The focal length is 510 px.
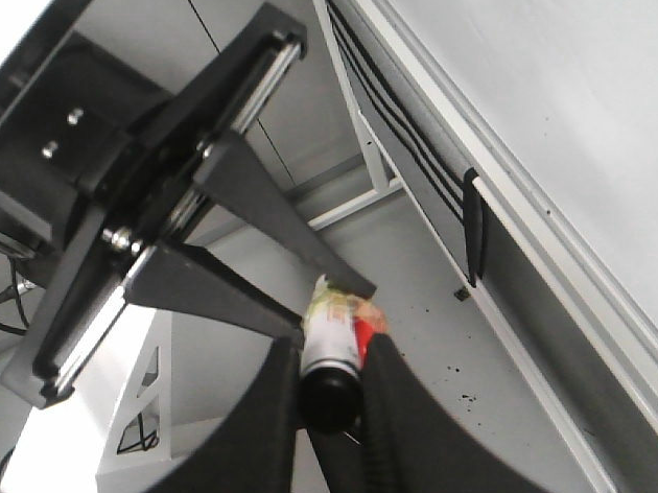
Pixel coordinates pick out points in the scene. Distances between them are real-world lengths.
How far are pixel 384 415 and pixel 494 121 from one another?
32.6 cm

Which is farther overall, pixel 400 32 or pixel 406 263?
pixel 406 263

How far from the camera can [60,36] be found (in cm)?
14.7

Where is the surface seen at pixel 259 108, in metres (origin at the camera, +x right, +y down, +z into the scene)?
(-0.026, -0.052, 0.191)

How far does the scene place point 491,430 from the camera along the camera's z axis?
1.051 m

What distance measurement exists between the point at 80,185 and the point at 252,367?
116.9cm

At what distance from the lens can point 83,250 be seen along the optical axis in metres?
0.164

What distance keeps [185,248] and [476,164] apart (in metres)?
0.333

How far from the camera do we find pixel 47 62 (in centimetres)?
15.1

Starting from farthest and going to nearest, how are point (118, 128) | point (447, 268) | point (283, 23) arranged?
point (447, 268), point (283, 23), point (118, 128)

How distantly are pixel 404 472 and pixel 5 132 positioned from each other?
5.98 inches

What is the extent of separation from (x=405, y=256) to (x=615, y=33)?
3.526ft

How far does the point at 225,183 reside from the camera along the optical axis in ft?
0.528

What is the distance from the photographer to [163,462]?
23.11 inches

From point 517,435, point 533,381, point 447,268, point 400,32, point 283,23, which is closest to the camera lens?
point 283,23

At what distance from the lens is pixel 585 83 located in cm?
24.1

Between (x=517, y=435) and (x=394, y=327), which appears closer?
(x=517, y=435)

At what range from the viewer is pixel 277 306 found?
0.173 m

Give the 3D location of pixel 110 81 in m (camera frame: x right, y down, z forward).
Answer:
(-0.069, -0.052, 0.163)

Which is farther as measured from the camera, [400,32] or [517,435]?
[517,435]

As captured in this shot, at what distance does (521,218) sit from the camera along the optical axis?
403 millimetres

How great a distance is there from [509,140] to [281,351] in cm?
30.3

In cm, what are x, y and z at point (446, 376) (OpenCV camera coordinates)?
(25.7, 28.4, 112.3)
